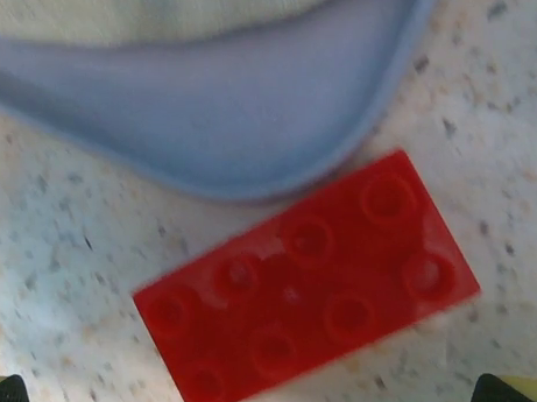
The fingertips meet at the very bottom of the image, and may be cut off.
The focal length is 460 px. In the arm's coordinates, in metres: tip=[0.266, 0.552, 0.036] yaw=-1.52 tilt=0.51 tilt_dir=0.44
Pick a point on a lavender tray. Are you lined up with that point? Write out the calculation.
Lavender tray: pixel (253, 133)
Spot straight below the gripper: (249, 400)
Offset right in the image ~ -0.001 m
Offset up in the image ~ 0.057 m
Image right, in the arm's axes = (cos(yaw), sin(yaw)) = (cos(-1.52), sin(-1.52)) = (0.051, -0.999)
Image up, in the arm's axes = (-sin(yaw), cos(yaw)) = (0.999, 0.051)
Move = offset right * image right + offset up * image up = -0.001 * (0.051, -0.999) + 0.057 * (0.999, 0.051) = (0.057, 0.004) m
Target = tip + move = (0.266, 0.552) + (0.057, 0.004) = (0.323, 0.556) m
Length of the move = sqrt(0.057**2 + 0.004**2) = 0.057 m
Lined up (within 0.02 m)? 0.057 >= 0.02, so no
